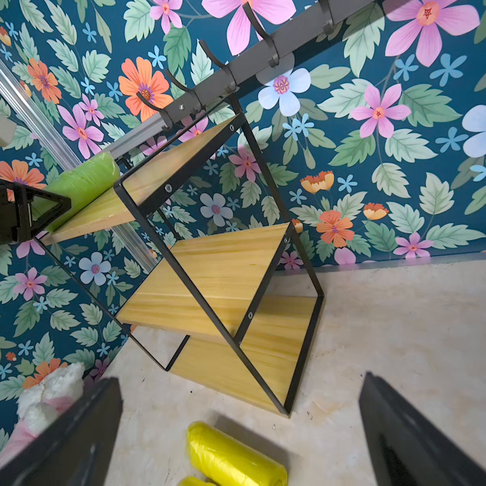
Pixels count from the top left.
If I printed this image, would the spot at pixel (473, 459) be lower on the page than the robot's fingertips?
Yes.
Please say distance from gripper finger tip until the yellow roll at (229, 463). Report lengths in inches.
~12.5 inches.
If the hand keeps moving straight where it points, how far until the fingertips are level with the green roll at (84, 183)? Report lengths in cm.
~28.9 centimetres.
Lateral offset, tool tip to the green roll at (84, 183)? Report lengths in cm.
20.2 centimetres left.
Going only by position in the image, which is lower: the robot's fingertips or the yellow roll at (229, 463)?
The yellow roll at (229, 463).
